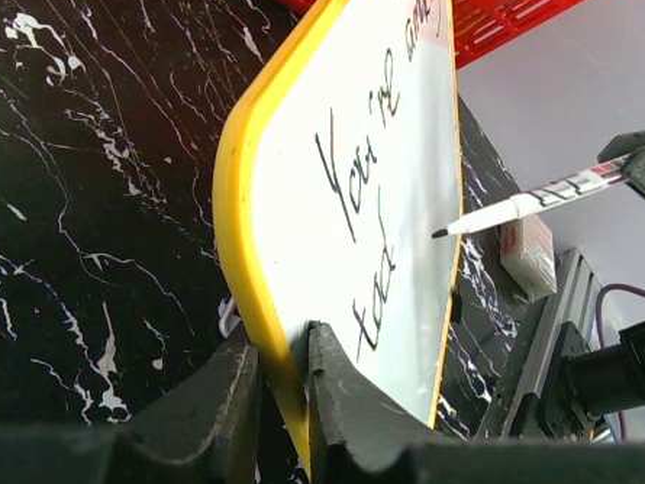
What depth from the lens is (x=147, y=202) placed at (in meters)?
0.30

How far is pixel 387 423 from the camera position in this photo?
0.270 ft

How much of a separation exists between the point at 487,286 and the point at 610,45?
14.64 inches

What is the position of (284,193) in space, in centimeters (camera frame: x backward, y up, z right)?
(-12.9, 1.1, -0.9)

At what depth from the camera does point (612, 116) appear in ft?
2.45

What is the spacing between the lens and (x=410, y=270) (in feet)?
0.91

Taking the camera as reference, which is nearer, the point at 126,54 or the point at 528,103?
the point at 126,54

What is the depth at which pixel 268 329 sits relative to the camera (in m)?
0.12

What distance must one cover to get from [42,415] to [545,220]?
76.4cm

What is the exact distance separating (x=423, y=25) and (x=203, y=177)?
152 millimetres

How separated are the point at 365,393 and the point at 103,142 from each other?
254 millimetres

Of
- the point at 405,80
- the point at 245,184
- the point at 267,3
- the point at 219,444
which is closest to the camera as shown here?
the point at 219,444

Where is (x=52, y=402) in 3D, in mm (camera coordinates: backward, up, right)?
(-221, -66, -110)

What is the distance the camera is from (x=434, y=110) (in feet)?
1.12

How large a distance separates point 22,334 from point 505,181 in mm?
652

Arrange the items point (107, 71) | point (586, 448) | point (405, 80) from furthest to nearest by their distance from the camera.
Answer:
point (107, 71) → point (405, 80) → point (586, 448)

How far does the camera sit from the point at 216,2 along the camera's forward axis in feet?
1.46

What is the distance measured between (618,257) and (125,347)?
2.497 ft

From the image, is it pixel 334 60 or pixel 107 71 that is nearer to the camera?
pixel 334 60

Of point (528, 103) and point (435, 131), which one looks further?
point (528, 103)

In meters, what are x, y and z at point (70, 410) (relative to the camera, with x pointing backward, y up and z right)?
(-0.225, -0.070, -0.105)

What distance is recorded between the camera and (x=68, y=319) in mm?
242

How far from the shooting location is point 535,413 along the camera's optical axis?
519 millimetres
